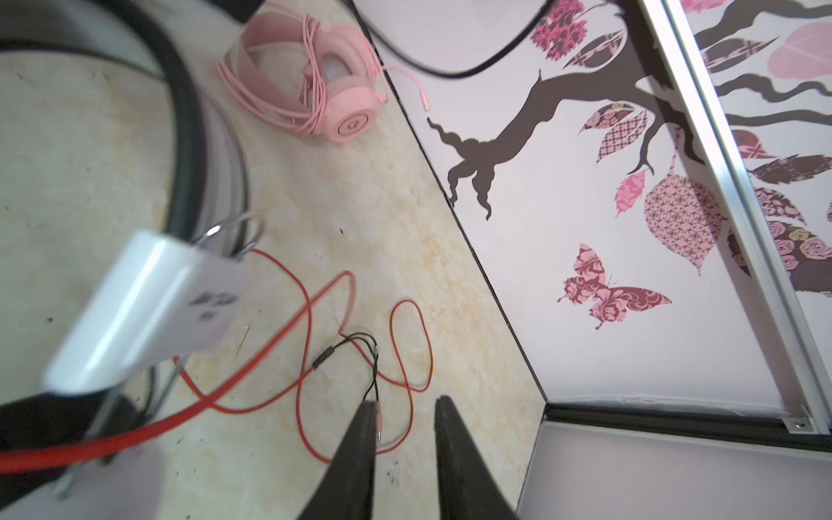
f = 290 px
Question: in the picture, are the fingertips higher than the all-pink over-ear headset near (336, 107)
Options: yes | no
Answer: no

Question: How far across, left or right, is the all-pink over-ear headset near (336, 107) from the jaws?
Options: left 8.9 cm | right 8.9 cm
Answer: left 8.9 cm

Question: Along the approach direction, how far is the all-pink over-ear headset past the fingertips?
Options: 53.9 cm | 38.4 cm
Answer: 38.4 cm

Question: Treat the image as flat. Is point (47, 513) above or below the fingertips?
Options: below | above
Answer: below

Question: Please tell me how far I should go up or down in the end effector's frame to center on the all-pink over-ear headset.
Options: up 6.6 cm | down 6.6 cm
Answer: up 6.6 cm

